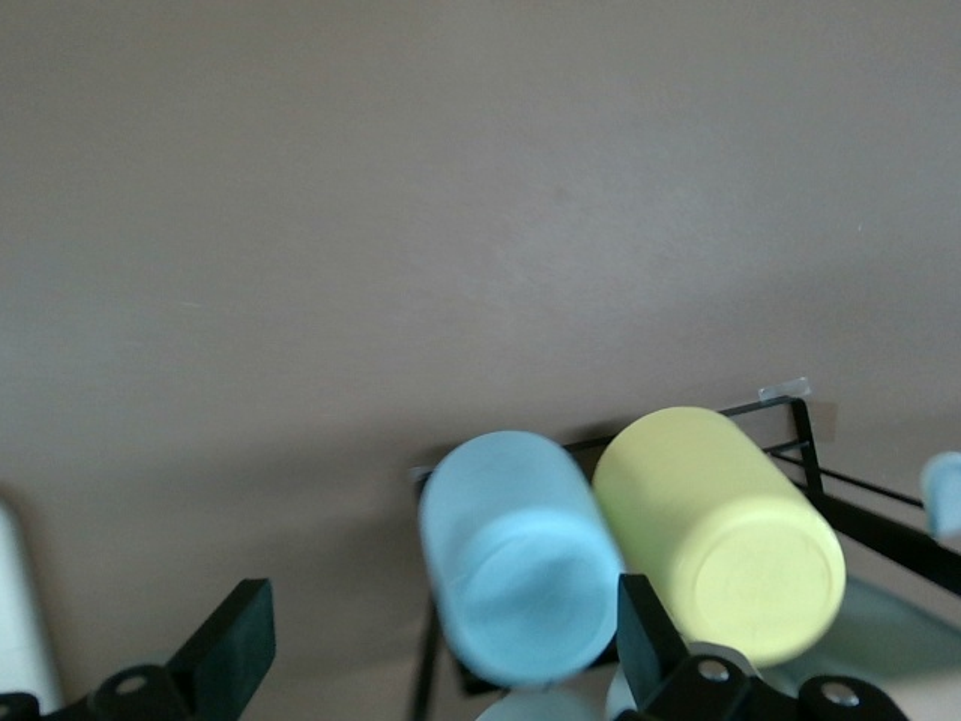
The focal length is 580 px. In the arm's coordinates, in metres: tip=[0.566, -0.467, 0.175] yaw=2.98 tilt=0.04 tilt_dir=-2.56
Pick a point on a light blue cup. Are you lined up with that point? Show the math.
Light blue cup: pixel (526, 567)
Going straight down, the gripper lands at: (452, 547)
Gap right in the picture ≈ 0.024 m
Gap up in the picture ≈ -0.004 m
Picture right, in the arm's axes = (cos(yaw), sin(yaw)) = (cos(2.98), sin(2.98)) = (-0.987, 0.161)
Picture up, in the arm's axes = (-sin(yaw), cos(yaw)) = (-0.161, -0.987)
Move = gap right × picture right + gap up × picture up = 0.024 × (-0.987, 0.161) + (-0.004) × (-0.161, -0.987) = (-0.023, 0.008) m
Target = tip + move = (0.566, -0.467) + (-0.023, 0.008) = (0.543, -0.459) m
Length of the move = √((-0.023)² + 0.008²) = 0.024 m
Lined up (within 0.02 m)? 0.024 ≥ 0.02, so no
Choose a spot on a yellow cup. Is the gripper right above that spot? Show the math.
Yellow cup: pixel (742, 562)
Going straight down, the gripper lands at: (452, 547)
Gap right in the picture ≈ 0.088 m
Gap up in the picture ≈ 0.000 m
Picture right, in the arm's axes = (cos(yaw), sin(yaw)) = (cos(2.98), sin(2.98)) = (-0.987, 0.161)
Picture up, in the arm's axes = (-sin(yaw), cos(yaw)) = (-0.161, -0.987)
Move = gap right × picture right + gap up × picture up = 0.088 × (-0.987, 0.161) + 0.000 × (-0.161, -0.987) = (-0.087, 0.014) m
Target = tip + move = (0.566, -0.467) + (-0.087, 0.014) = (0.479, -0.453) m
Length of the move = √((-0.087)² + 0.014²) = 0.088 m
Lined up (within 0.02 m)? 0.088 ≥ 0.02, so no
